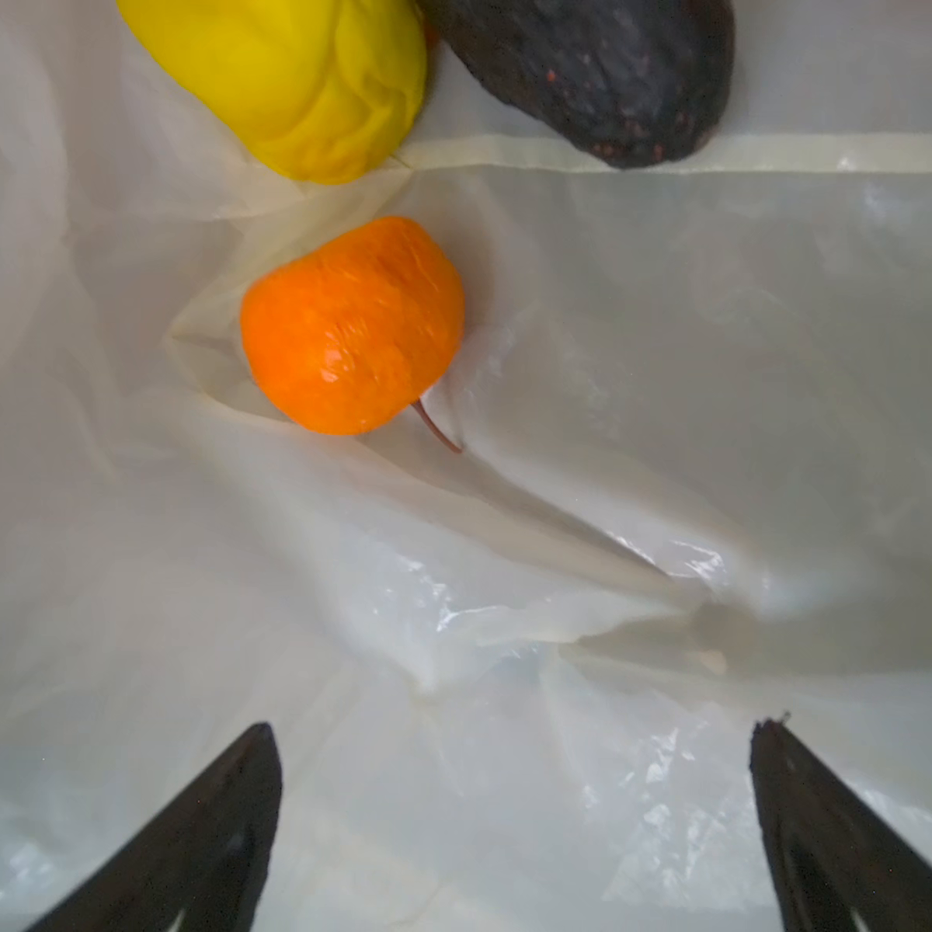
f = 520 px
[request] Suppose the yellow fruit near (x=307, y=72) is pushed on its right side, camera view. Does it slide toward the dark avocado?
[A] no
[B] yes
[reply] A
[request] Working up from the photo's lower edge, would the dark avocado be met sooner than the orange near (x=354, y=318)?
[A] no
[B] yes
[reply] A
[request] Counting the dark avocado and the orange near (x=354, y=318), how many lie further left in the image than the orange near (x=354, y=318): one or none?
[A] none
[B] one
[reply] A
